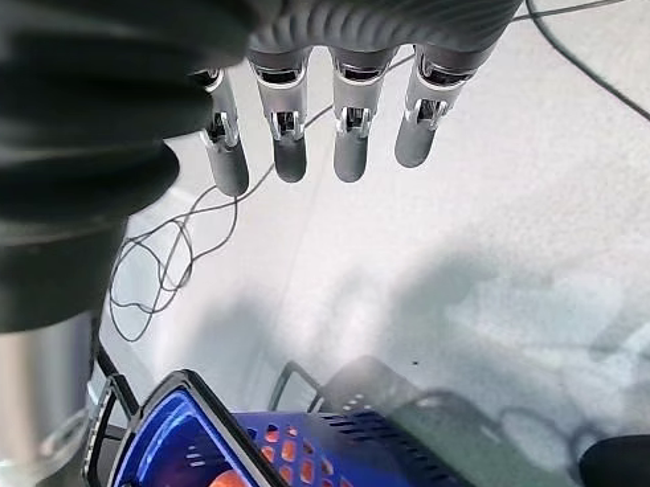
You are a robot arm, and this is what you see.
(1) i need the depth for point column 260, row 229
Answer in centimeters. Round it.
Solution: about 102 cm
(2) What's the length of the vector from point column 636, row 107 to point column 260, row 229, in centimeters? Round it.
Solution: about 73 cm
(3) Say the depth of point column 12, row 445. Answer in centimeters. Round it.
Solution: about 7 cm
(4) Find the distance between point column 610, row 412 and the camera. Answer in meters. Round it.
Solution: about 0.50 m
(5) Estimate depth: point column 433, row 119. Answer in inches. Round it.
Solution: about 7 in
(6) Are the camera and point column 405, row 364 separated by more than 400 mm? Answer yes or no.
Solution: yes
